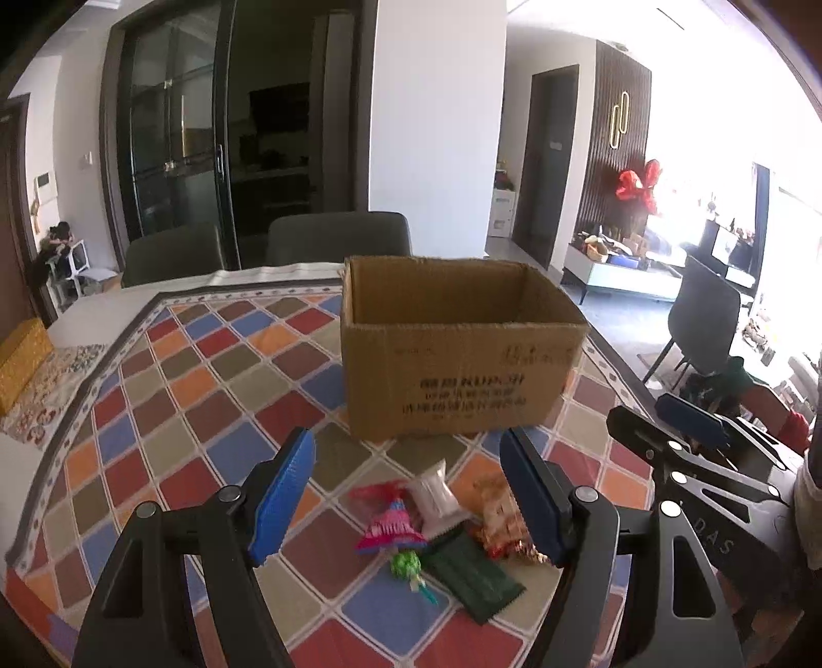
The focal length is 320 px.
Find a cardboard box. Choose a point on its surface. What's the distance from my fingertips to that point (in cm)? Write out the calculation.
Where the fingertips would meet: at (406, 431), depth ≈ 13.1 cm
Cardboard box: at (452, 346), depth ≈ 25.7 cm
Forward = object depth − fingertip depth = 25.7 − 13.1 = 12.6 cm
Right of the fingertips ≈ 3.7 cm
Down from the fingertips ≈ -3.7 cm
Distance = √(forward² + right² + down²) = √(12.6² + 3.7² + (-3.7)²) = 13.6 cm
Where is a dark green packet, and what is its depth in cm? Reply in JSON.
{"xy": [452, 557], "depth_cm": 22.2}
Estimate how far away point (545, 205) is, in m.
2.811
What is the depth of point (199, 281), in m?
0.650
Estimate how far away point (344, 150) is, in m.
1.275
